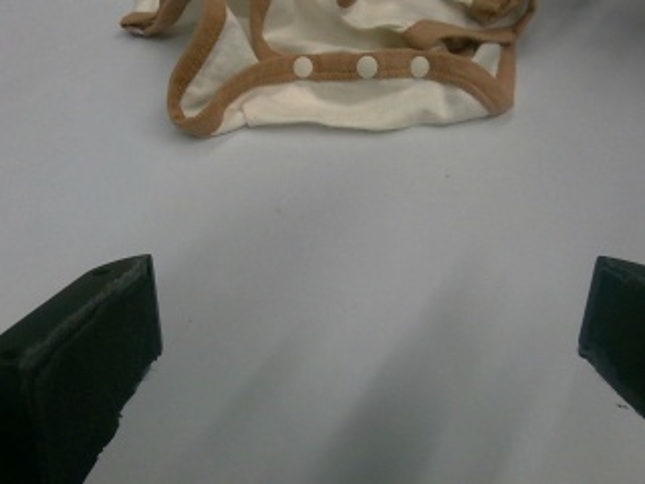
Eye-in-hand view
direct distance the garment at (347, 71)–the spot at pixel (329, 172) (inches): 1.9
the garment at (347, 71) range from camera (inches): 7.6
depth order the spot at pixel (361, 236) vs the spot at pixel (170, 297) - farther: spot at pixel (361, 236)
nearer the camera, the spot at pixel (494, 345) or the spot at pixel (577, 222): spot at pixel (494, 345)
